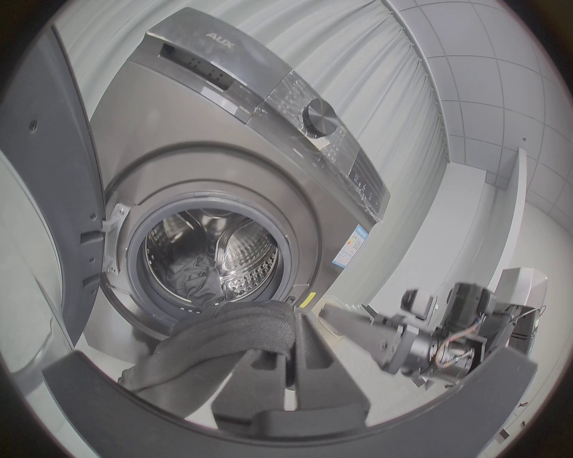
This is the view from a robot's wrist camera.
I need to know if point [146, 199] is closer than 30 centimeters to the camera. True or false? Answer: true
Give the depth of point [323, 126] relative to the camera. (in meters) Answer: Estimated at 0.204 meters.
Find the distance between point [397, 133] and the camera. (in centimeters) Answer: Around 98.7 centimeters.
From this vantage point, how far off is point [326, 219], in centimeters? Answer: I'd say 29.8 centimeters.
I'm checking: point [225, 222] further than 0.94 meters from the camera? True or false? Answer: false
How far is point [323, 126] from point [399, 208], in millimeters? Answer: Roughly 1631 millimeters.
